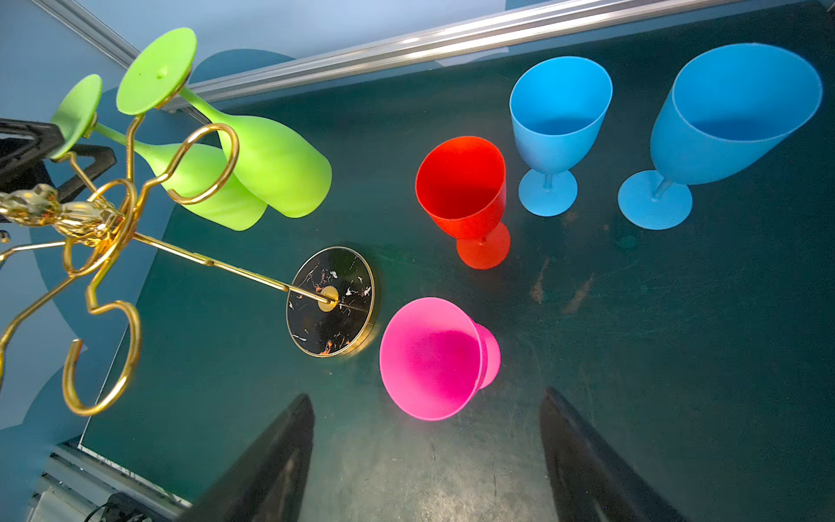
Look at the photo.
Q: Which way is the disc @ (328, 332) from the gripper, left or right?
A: Going by the photo, left.
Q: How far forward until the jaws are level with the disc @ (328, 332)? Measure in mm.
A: Approximately 263 millimetres.
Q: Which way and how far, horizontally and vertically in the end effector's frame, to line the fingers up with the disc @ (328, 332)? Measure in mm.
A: Shift 129 millimetres left and 217 millimetres down.
